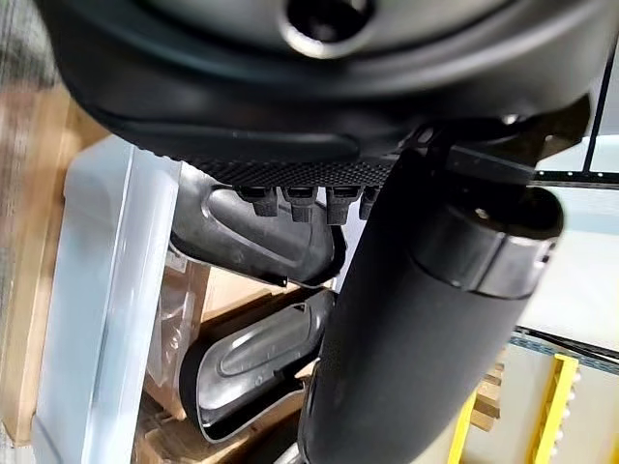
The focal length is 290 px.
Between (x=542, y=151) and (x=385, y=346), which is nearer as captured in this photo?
(x=542, y=151)

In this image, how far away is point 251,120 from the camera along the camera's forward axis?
6.1cm

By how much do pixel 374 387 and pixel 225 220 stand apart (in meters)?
0.291

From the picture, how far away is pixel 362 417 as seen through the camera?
0.091 m

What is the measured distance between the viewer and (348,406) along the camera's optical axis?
92 millimetres

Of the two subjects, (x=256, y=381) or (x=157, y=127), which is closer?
(x=157, y=127)

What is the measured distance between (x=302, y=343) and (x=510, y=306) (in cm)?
42.8

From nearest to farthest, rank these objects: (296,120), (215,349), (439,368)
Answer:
1. (296,120)
2. (439,368)
3. (215,349)

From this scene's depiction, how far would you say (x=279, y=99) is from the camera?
5.6 centimetres

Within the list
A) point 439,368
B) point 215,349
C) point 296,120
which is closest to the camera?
point 296,120

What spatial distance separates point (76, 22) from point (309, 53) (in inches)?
1.47

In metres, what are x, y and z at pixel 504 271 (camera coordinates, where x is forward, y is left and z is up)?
(0.067, -0.041, -0.006)

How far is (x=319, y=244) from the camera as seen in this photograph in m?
0.447

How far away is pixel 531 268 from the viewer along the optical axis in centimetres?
6.6

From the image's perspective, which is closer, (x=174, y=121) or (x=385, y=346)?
(x=174, y=121)

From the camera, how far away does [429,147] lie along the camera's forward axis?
0.225 feet

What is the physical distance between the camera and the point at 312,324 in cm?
47.6

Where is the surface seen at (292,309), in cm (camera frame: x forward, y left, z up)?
(43.5, 4.6, -9.8)

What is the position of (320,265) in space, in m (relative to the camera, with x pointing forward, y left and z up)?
(0.458, 0.005, -0.033)

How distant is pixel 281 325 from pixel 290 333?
0.025m

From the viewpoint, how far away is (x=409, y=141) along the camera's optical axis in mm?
67

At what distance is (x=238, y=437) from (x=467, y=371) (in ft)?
1.305

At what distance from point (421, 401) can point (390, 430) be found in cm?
1.5
